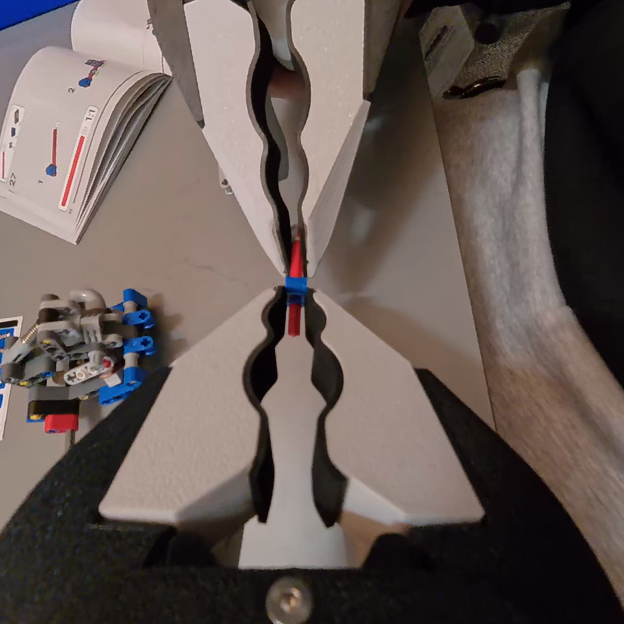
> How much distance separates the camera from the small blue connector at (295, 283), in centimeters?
Its depth is about 14 cm.
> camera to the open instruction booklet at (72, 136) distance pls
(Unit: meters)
0.26 m or so.
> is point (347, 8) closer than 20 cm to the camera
Yes
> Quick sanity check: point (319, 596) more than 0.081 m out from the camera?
No
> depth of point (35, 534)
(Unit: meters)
0.06 m from the camera.
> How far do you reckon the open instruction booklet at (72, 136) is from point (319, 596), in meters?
About 0.31 m apart.
